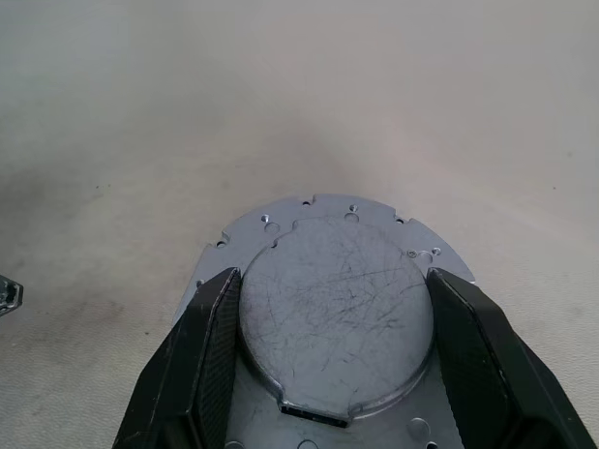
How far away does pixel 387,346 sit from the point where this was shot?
About 9.2cm.
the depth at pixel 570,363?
About 11.7cm.
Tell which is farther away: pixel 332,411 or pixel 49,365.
Pixel 49,365.
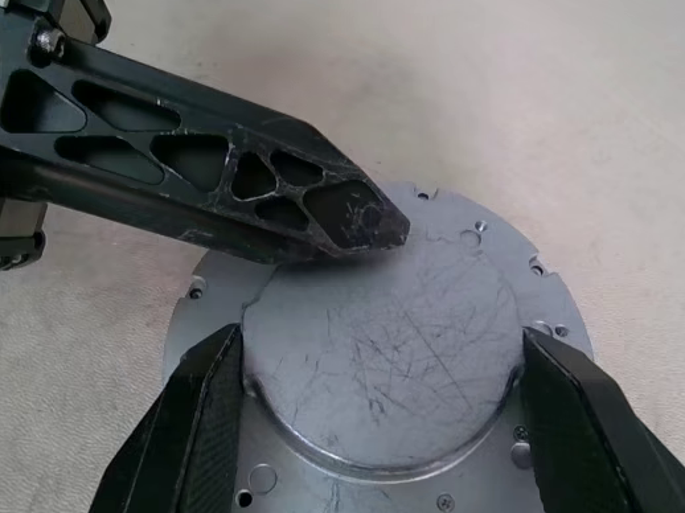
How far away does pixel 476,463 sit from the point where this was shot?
About 9.5cm.
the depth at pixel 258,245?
About 9.6cm.
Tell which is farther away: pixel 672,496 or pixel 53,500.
Pixel 53,500.
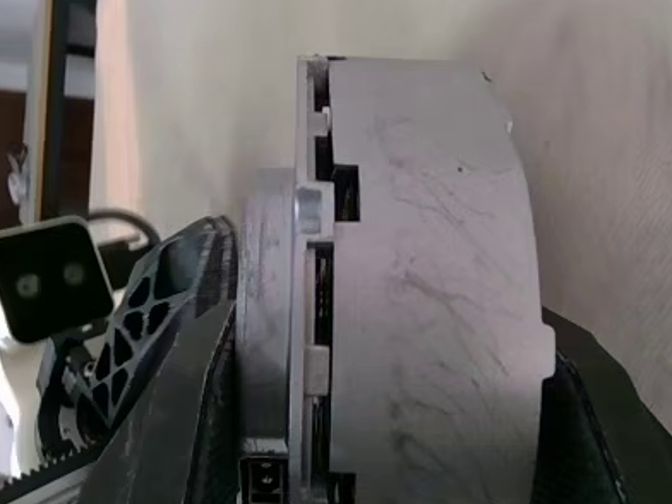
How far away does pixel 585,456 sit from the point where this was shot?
About 7.0cm.
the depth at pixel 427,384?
About 7.3cm.
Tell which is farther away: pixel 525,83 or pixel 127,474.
Pixel 525,83.
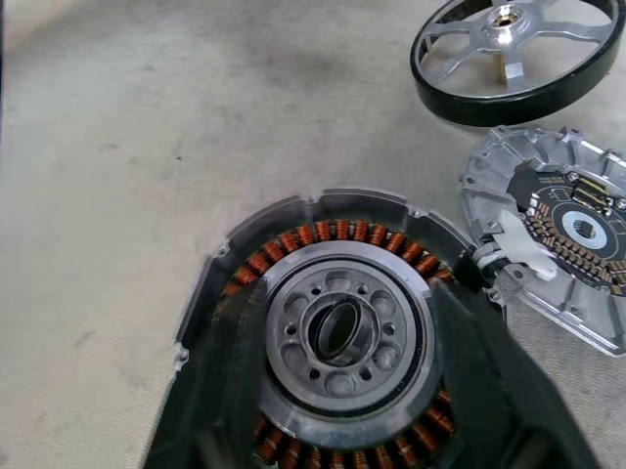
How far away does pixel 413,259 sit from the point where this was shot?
About 10.0cm.
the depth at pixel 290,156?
About 17.6cm.
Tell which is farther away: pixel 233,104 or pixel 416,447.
Pixel 233,104.
